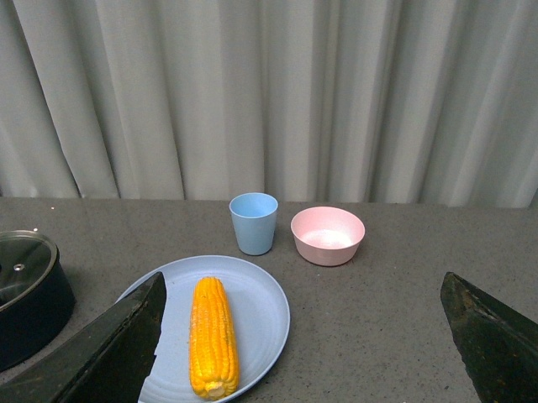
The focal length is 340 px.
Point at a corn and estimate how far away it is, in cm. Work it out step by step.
Position in the image: (214, 337)
Endpoints: (189, 338), (235, 338)
Span in the image = 235 - 189 = 46 px
Real span ≈ 5.0 cm
Distance = focal length × real span / span in the image = 340 × 5.0 / 46 = 37.0 cm
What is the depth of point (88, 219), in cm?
65.9
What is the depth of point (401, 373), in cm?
37.3
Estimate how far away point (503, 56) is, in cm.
55.2
